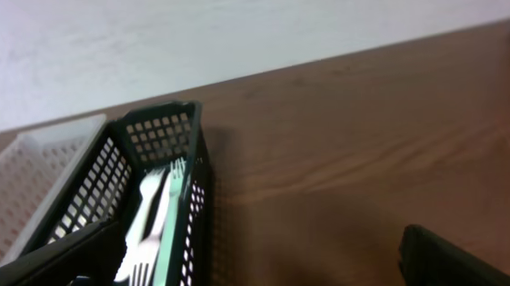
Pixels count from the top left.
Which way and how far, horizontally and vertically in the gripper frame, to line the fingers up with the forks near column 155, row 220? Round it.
left by 11 centimeters, down by 13 centimeters
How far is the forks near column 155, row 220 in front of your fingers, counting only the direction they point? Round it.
approx. 17 centimeters
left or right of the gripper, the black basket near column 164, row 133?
left
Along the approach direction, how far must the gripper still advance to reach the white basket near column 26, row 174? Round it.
approx. 23 centimeters
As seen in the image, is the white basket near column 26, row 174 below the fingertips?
no
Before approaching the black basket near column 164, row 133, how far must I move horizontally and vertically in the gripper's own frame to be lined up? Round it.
left by 12 centimeters, down by 8 centimeters
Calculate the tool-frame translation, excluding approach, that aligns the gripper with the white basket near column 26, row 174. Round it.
left by 29 centimeters, down by 12 centimeters
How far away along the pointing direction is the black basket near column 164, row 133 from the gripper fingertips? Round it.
approx. 26 centimeters
